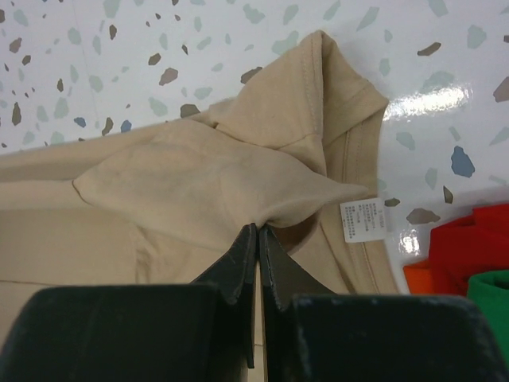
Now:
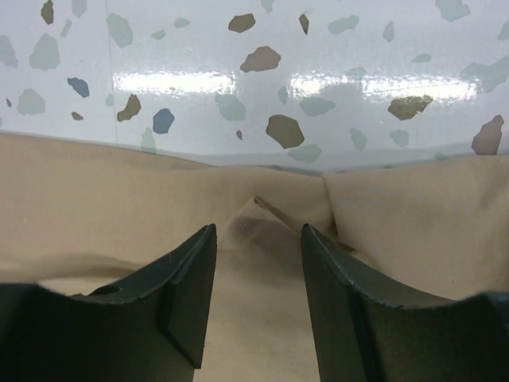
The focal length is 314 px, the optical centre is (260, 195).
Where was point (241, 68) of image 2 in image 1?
[159, 84]
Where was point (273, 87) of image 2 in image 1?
[178, 89]
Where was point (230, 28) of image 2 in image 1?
[149, 64]
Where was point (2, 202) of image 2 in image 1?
[48, 208]
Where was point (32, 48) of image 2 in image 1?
[55, 108]
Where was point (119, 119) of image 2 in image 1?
[103, 134]
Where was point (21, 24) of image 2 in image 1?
[49, 96]
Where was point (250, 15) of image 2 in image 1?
[158, 54]
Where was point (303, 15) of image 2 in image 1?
[183, 45]
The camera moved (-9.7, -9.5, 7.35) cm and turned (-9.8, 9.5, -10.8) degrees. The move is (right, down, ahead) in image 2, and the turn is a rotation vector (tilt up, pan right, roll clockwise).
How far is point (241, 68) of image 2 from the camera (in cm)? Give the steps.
Match in image 1: (159, 84)
Lens distortion: small
With the camera's turn undone = (159, 84) rotated by (9.8, -9.5, 10.8) degrees = (118, -17)
Parallax in x = 118 - 241 = -123 px
Pixels from centre = 118 - 260 = -142 px
Depth = (focal length · move right - pixels from centre · move ahead) / parallax = (314 · (-9.7) - (-142) · 7.35) / (-123) = (-3045.8 - (-1043.7)) / (-123) = -2002.1 / (-123) = 16.3 cm
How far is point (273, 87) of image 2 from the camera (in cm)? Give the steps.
Match in image 1: (178, 89)
Lens distortion: small
With the camera's turn undone = (178, 89) rotated by (9.8, -9.5, 10.8) degrees = (140, -5)
Parallax in x = 140 - 273 = -133 px
Pixels from centre = 140 - 260 = -120 px
Depth = (focal length · move right - pixels from centre · move ahead) / parallax = (314 · (-9.7) - (-120) · 7.35) / (-133) = (-3045.8 - (-882)) / (-133) = -2163.8 / (-133) = 16.3 cm
